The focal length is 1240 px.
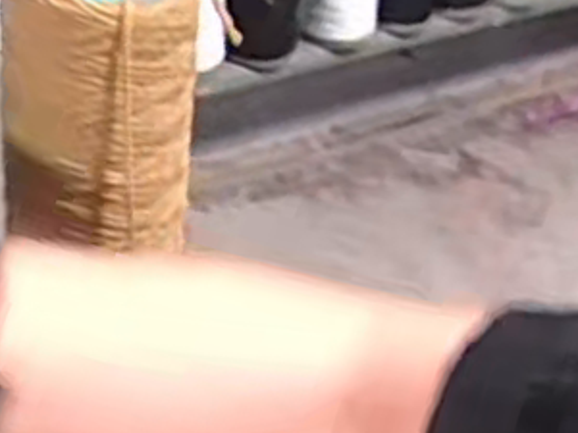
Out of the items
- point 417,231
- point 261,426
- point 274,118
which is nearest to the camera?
point 261,426

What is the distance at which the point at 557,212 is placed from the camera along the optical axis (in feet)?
3.098

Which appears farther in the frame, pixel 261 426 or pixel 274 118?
pixel 274 118

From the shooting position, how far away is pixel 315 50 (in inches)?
35.58

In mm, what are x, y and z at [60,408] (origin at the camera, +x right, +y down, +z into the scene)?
(-62, 53, 335)

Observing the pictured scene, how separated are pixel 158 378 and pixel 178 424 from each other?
0.014m

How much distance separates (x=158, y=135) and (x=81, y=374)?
231 millimetres

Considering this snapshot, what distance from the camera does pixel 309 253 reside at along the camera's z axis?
87.3 centimetres

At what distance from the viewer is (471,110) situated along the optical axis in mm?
1050

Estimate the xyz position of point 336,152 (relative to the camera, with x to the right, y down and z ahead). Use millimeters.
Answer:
(36, -49, 968)

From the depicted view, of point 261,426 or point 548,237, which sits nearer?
point 261,426

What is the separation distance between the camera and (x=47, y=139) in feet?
1.763

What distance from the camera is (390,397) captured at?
336 mm

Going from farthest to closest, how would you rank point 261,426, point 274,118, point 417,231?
1. point 274,118
2. point 417,231
3. point 261,426

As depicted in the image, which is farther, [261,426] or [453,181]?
[453,181]

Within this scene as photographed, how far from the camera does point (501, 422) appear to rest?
311mm

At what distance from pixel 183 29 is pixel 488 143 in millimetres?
533

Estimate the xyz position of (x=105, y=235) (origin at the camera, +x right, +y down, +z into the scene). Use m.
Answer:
(-0.085, 0.009, 0.567)

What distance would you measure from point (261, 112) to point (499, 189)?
0.631ft

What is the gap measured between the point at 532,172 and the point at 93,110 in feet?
1.768

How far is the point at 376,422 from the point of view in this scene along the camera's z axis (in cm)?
33.6

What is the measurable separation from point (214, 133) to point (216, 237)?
0.128 m

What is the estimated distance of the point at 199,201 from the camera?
2.918ft
